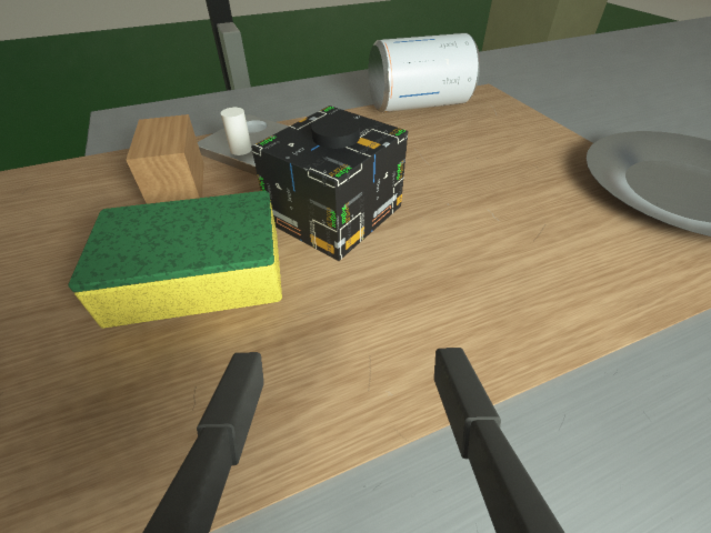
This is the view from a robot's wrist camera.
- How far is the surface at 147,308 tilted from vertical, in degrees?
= 0
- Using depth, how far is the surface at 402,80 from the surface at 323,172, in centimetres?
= 23.0
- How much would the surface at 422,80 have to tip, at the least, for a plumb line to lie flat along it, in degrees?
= 9
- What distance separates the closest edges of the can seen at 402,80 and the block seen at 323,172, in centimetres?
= 12.5
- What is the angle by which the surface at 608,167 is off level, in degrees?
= 15
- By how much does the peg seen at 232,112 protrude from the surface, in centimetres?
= 3.8
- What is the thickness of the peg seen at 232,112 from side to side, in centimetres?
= 2.1
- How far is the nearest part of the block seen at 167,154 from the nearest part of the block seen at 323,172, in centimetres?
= 6.5
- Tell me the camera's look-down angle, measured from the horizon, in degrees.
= 45
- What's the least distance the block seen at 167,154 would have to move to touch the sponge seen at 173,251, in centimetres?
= 4.8
